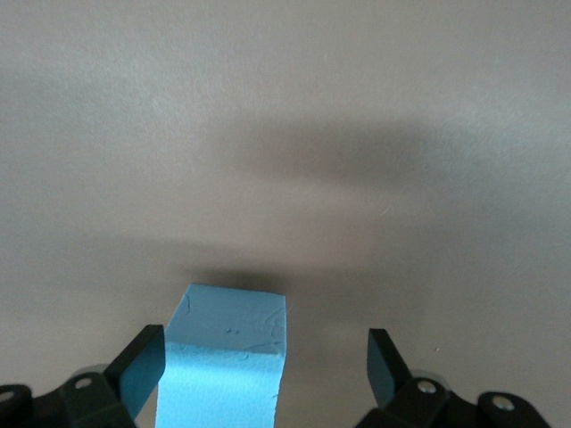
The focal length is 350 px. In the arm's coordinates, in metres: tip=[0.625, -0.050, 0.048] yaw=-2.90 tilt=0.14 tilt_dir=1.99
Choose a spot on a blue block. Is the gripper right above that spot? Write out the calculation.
Blue block: pixel (225, 333)
Where the gripper would land: (266, 348)
Error right in the picture ≈ -0.020 m
Error up in the picture ≈ 0.007 m
Picture right, in the arm's axes = (cos(yaw), sin(yaw)) = (cos(-2.90), sin(-2.90)) = (-0.971, -0.239)
Picture up, in the arm's axes = (-sin(yaw), cos(yaw)) = (0.239, -0.971)
Move = error right · picture right + error up · picture up = -0.020 · (-0.971, -0.239) + 0.007 · (0.239, -0.971) = (0.021, -0.002) m
Goal = tip + move = (0.625, -0.050) + (0.021, -0.002) = (0.646, -0.052) m
Length of the move = √(0.021² + (-0.002)²) = 0.021 m
Lined up (within 0.02 m)? 0.021 ≥ 0.02, so no
